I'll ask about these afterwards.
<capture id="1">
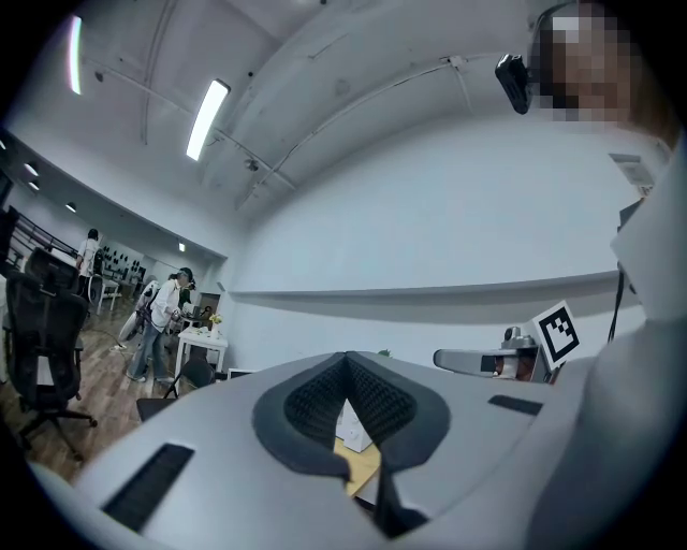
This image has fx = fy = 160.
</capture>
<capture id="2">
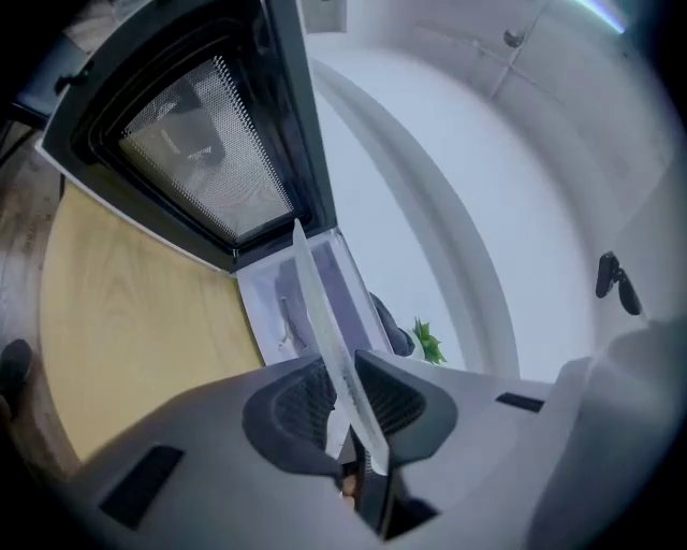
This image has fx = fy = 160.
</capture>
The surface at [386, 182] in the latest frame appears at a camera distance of 0.72 m.
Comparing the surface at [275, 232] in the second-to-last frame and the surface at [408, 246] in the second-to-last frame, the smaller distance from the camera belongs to the surface at [408, 246] in the second-to-last frame.
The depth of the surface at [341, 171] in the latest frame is 0.73 m.
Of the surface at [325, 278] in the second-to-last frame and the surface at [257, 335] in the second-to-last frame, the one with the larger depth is the surface at [257, 335] in the second-to-last frame.
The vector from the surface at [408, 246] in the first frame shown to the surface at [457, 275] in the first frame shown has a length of 0.30 m.
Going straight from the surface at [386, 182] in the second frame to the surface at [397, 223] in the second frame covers 0.24 m.
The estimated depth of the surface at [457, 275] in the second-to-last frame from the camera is 0.63 m.
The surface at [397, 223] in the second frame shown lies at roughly 0.67 m from the camera.
